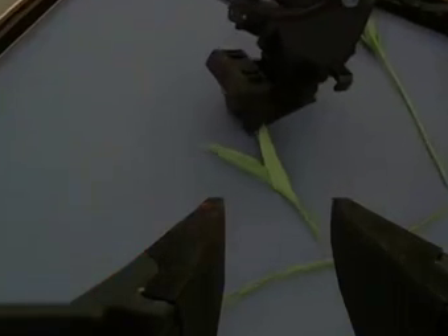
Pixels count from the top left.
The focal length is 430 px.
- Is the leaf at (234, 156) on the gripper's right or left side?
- left
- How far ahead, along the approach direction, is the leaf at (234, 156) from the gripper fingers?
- 332 mm
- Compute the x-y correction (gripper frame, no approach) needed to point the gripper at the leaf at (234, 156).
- 19 mm to the left; 113 mm down
